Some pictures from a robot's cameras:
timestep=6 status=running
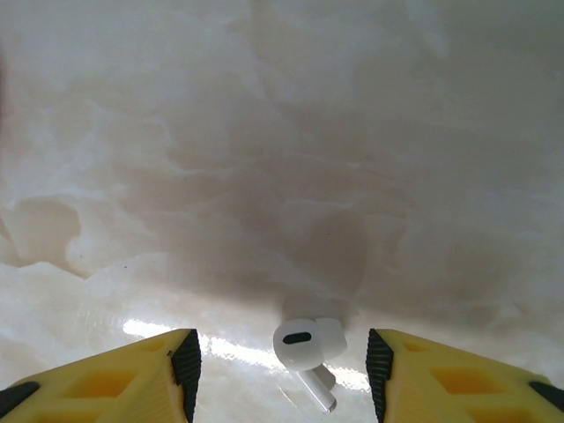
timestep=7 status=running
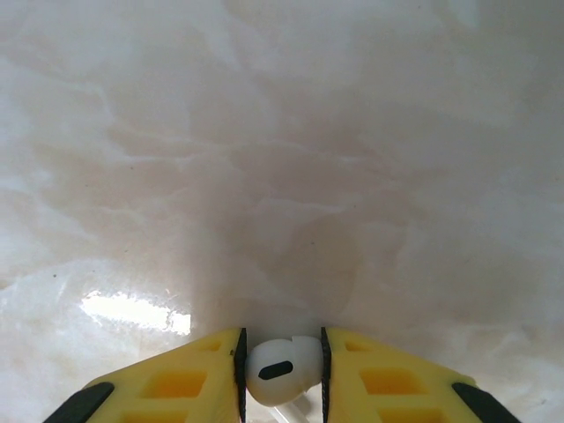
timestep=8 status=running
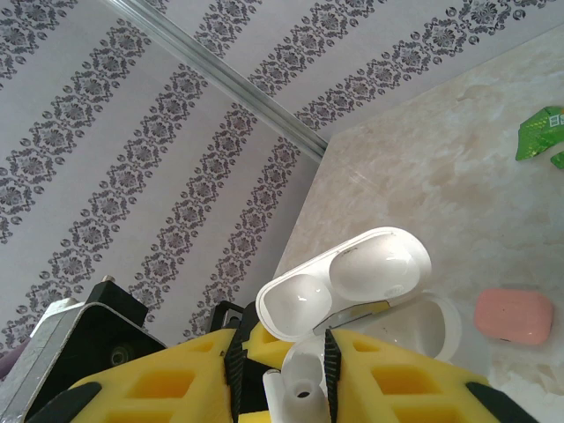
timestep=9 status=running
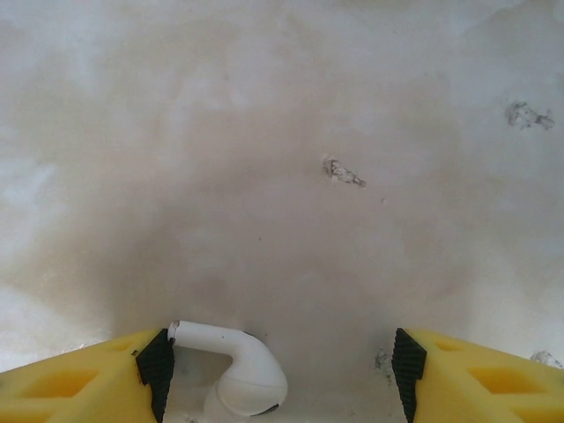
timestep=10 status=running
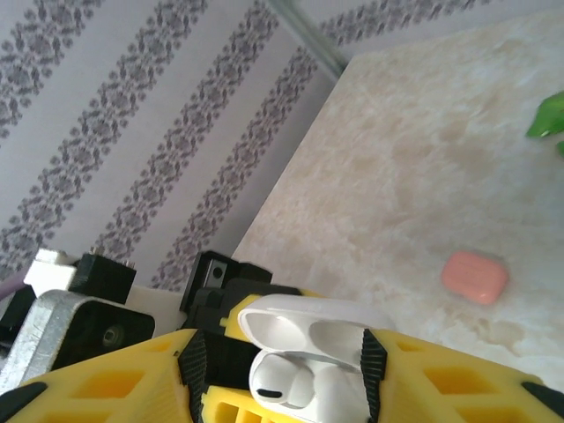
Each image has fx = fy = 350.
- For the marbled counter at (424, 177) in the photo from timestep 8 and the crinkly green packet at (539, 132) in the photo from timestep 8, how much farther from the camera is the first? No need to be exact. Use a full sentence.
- Taking the crinkly green packet at (539, 132) in the photo from timestep 8 as the reference, the marbled counter at (424, 177) in the photo from timestep 8 is farther away by 130 mm.
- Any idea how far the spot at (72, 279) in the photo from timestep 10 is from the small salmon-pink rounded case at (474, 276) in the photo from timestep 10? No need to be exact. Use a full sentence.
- The direct distance between the spot at (72, 279) in the photo from timestep 10 and the small salmon-pink rounded case at (474, 276) in the photo from timestep 10 works out to 347 mm.
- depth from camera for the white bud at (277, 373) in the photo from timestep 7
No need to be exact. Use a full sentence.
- The distance from the camera to the white bud at (277, 373) in the photo from timestep 7 is 83 mm.
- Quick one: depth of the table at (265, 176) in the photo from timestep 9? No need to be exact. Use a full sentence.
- The table at (265, 176) in the photo from timestep 9 appears at a camera distance of 92 mm.
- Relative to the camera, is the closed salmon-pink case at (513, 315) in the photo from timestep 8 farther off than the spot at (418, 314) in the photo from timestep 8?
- Yes
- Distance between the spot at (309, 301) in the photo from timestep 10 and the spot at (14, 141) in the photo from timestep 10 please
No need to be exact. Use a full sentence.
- The spot at (309, 301) in the photo from timestep 10 and the spot at (14, 141) in the photo from timestep 10 sit about 642 mm from each other.
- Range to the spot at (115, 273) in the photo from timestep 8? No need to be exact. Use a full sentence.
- Looking through the camera, the spot at (115, 273) in the photo from timestep 8 is about 623 mm away.
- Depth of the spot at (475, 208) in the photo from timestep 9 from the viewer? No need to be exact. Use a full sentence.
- The spot at (475, 208) in the photo from timestep 9 lies at roughly 95 mm from the camera.
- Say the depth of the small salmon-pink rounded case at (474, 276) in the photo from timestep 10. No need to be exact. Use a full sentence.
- Relative to the camera, the small salmon-pink rounded case at (474, 276) in the photo from timestep 10 sits at a depth of 344 mm.
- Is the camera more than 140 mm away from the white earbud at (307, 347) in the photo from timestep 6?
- No
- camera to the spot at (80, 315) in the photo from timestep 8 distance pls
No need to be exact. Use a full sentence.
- The camera is separated from the spot at (80, 315) in the photo from timestep 8 by 107 mm.
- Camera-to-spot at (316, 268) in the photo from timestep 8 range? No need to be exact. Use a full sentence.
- The distance between the lens and the spot at (316, 268) in the photo from timestep 8 is 107 mm.
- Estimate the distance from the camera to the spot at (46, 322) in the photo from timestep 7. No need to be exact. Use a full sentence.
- Measured from the camera, the spot at (46, 322) in the photo from timestep 7 is 96 mm away.
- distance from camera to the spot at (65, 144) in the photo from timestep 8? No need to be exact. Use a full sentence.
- The distance from the camera to the spot at (65, 144) in the photo from timestep 8 is 605 mm.
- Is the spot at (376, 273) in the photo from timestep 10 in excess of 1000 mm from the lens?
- No
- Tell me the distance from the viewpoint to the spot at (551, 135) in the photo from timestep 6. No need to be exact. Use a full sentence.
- The distance from the camera to the spot at (551, 135) in the photo from timestep 6 is 97 mm.
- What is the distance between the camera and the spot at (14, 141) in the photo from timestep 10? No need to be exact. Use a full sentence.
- The spot at (14, 141) in the photo from timestep 10 has a depth from the camera of 555 mm.
